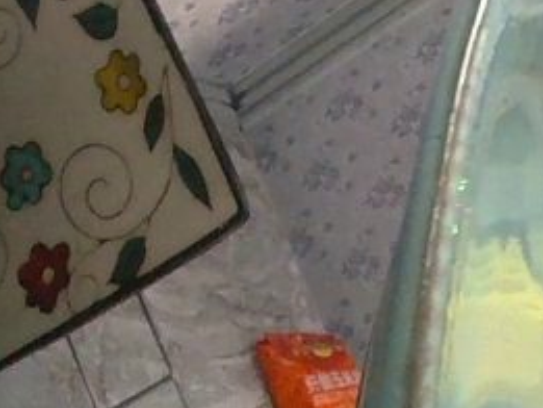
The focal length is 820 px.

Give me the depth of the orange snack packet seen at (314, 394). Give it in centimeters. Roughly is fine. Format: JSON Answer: {"value_cm": 73}
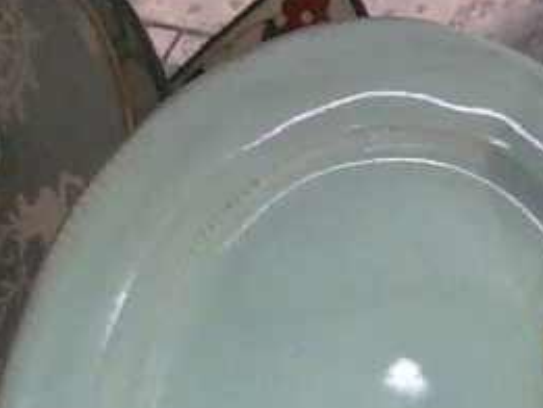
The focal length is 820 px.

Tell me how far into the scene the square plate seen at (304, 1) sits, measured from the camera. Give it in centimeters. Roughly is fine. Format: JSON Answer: {"value_cm": 50}
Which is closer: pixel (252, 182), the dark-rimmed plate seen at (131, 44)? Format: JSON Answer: {"value": "pixel (252, 182)"}
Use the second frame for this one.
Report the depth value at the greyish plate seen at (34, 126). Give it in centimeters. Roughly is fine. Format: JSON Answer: {"value_cm": 43}
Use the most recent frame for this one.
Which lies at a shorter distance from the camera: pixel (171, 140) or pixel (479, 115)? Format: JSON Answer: {"value": "pixel (171, 140)"}
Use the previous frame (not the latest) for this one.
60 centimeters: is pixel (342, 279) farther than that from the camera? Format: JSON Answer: {"value": true}
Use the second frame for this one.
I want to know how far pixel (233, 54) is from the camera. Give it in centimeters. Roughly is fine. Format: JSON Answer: {"value_cm": 54}
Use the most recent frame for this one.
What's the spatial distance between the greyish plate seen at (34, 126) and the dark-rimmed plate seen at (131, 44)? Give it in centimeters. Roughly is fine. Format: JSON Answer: {"value_cm": 7}
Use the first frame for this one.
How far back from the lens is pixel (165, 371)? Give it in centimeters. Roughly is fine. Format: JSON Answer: {"value_cm": 66}
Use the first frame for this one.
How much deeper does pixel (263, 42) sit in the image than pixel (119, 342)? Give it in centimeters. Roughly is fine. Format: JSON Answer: {"value_cm": 29}
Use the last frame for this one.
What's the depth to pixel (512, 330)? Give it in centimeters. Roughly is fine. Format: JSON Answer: {"value_cm": 25}
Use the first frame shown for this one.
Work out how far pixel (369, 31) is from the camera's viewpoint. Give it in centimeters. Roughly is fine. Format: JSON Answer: {"value_cm": 93}
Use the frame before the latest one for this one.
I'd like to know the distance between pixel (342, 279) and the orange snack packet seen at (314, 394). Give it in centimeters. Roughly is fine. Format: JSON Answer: {"value_cm": 23}
